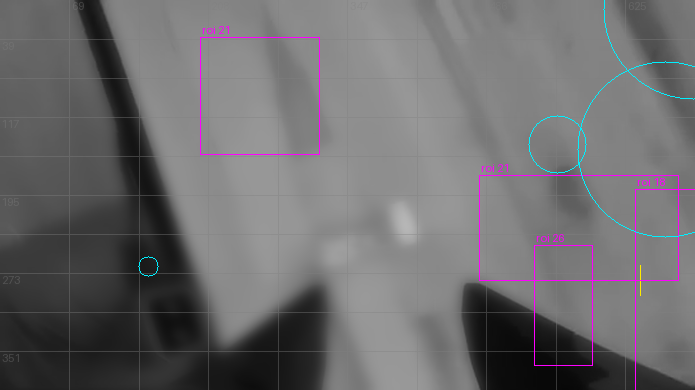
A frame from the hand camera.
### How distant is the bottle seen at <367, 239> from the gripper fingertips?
5.6 in.

